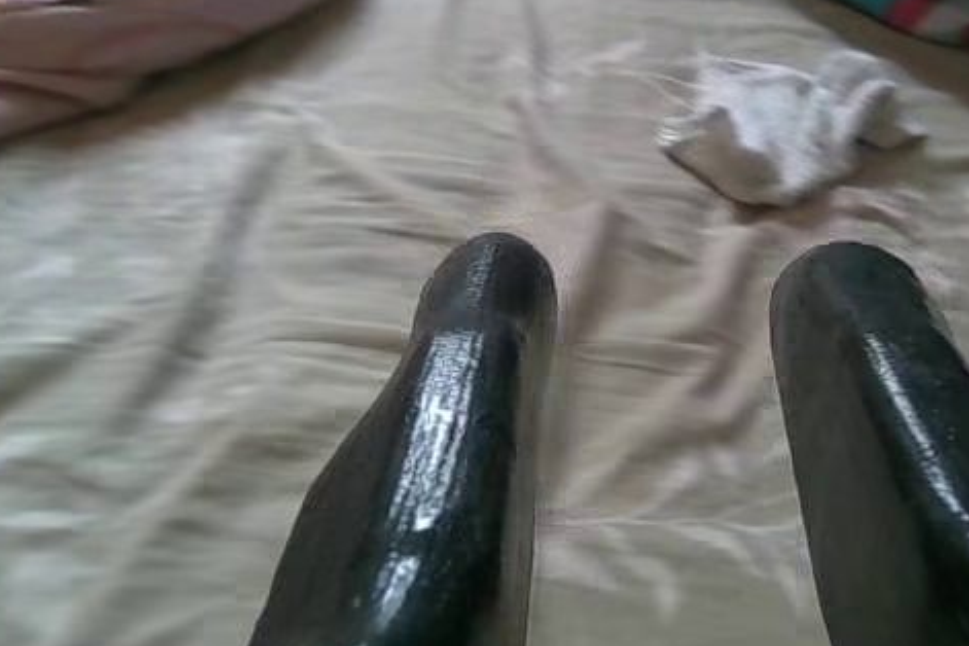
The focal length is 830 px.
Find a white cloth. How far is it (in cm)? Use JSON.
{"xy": [770, 132], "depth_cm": 50.2}
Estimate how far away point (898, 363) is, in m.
0.072
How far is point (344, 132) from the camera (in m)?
0.508
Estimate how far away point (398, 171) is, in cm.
48.2
